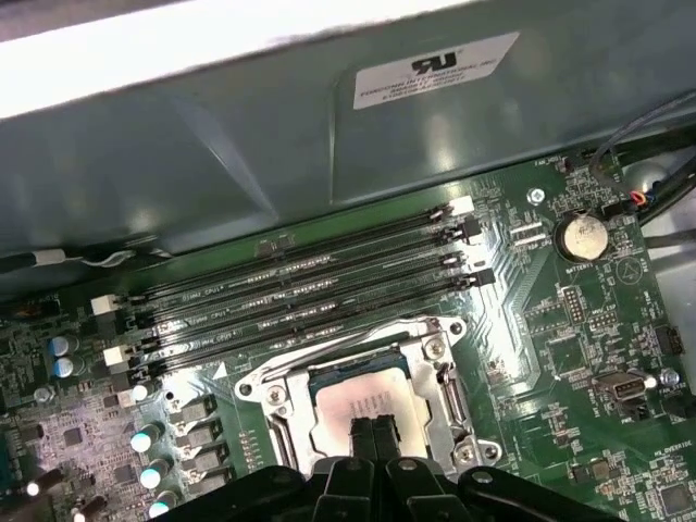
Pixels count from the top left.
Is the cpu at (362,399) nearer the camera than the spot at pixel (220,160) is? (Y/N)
N
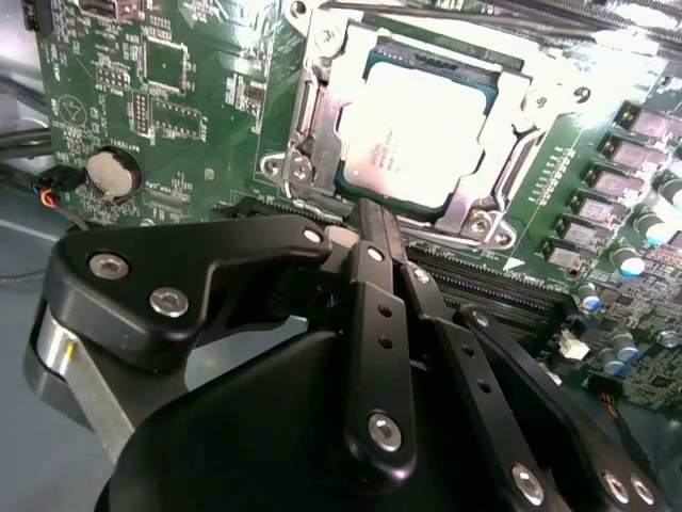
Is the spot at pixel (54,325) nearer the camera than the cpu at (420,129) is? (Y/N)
Y
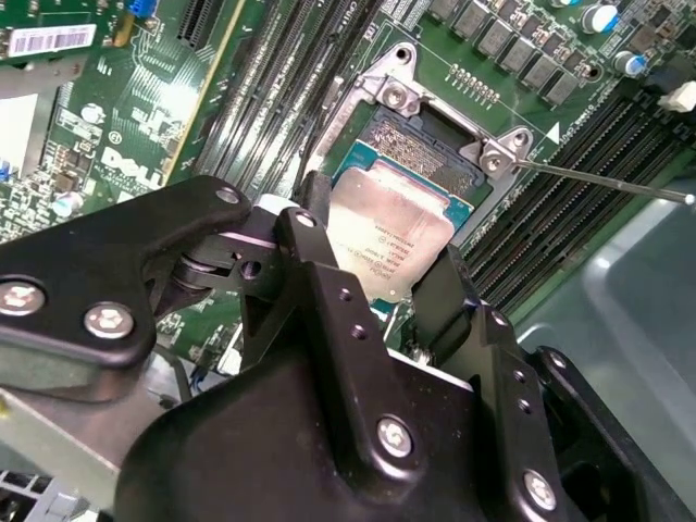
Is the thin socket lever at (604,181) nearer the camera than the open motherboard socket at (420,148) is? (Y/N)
Y
